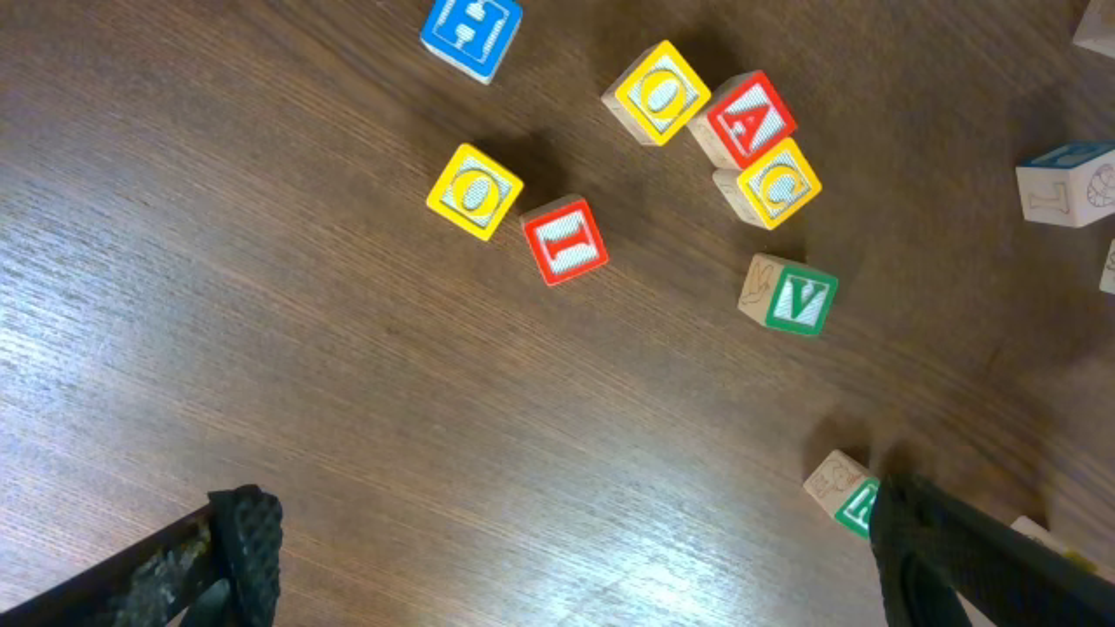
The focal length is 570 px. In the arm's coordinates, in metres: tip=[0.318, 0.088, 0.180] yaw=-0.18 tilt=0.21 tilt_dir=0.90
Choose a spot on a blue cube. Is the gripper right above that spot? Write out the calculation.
Blue cube: pixel (471, 28)
Going straight down, the gripper lands at: (518, 280)
Offset right in the image ≈ -0.018 m
Offset up in the image ≈ 0.105 m
Image right, in the arm's axes = (cos(yaw), sin(yaw)) = (cos(-0.18), sin(-0.18)) = (0.984, -0.179)
Image up, in the arm's axes = (-sin(yaw), cos(yaw)) = (0.179, 0.984)
Move = offset right · image right + offset up · image up = -0.018 · (0.984, -0.179) + 0.105 · (0.179, 0.984) = (0.001, 0.107) m
New position = tip + move = (0.318, 0.088) + (0.001, 0.107) = (0.319, 0.195) m
Length of the move = √(0.001² + 0.107²) = 0.107 m
Lined up (within 0.02 m)? 0.107 ≥ 0.02, so no
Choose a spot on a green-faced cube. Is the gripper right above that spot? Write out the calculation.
Green-faced cube: pixel (788, 295)
Going straight down, the gripper lands at: (518, 280)
Offset right in the image ≈ 0.125 m
Offset up in the image ≈ -0.003 m
Image right, in the arm's axes = (cos(yaw), sin(yaw)) = (cos(-0.18), sin(-0.18)) = (0.984, -0.179)
Image up, in the arm's axes = (-sin(yaw), cos(yaw)) = (0.179, 0.984)
Move = offset right · image right + offset up · image up = 0.125 · (0.984, -0.179) + (-0.003) · (0.179, 0.984) = (0.122, -0.025) m
New position = tip + move = (0.318, 0.088) + (0.122, -0.025) = (0.440, 0.063) m
Length of the move = √(0.122² + (-0.025)²) = 0.125 m
Lined up (within 0.02 m)? 0.125 ≥ 0.02, so no
